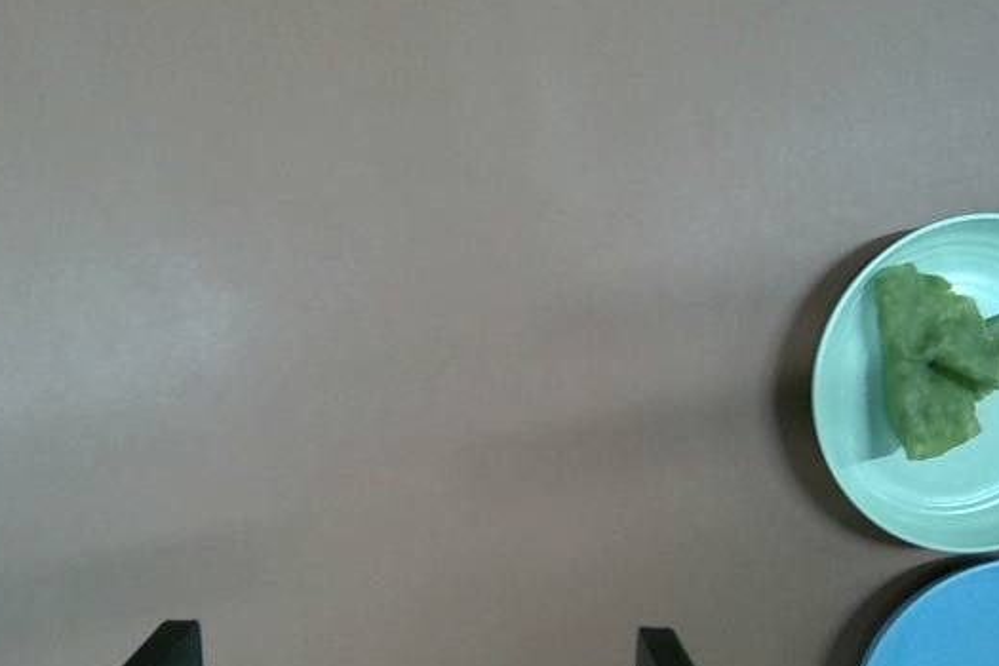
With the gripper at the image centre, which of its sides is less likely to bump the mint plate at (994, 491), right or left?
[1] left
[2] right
[1] left
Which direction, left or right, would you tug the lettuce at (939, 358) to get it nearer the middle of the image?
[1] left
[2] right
[1] left
